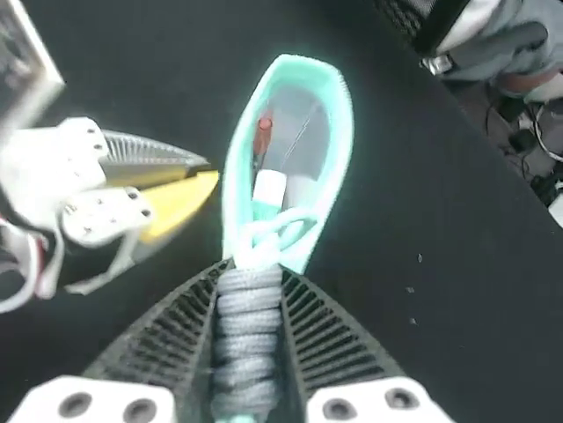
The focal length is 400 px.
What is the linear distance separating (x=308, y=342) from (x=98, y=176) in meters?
0.138

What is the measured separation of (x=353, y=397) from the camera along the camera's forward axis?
7.3 centimetres

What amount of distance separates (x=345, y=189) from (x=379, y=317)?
12.9cm

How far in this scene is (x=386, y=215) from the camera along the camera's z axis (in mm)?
408

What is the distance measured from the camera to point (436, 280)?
1.311 feet

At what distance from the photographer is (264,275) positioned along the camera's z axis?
11.4 cm

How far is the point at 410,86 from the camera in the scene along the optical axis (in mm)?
462

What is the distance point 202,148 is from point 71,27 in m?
0.178

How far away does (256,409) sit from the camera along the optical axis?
98 mm

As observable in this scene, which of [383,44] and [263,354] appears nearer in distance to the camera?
[263,354]

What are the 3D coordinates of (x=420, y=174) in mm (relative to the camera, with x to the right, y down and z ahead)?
(155, -33, 430)

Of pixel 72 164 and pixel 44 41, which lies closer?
pixel 72 164

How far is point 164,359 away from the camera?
0.087m

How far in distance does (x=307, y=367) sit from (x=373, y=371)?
14 mm

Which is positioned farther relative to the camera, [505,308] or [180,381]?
[505,308]

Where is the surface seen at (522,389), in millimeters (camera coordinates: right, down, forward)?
(240, 180, 388)

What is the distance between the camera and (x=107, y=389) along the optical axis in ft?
0.238

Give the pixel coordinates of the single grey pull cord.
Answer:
[247, 326]
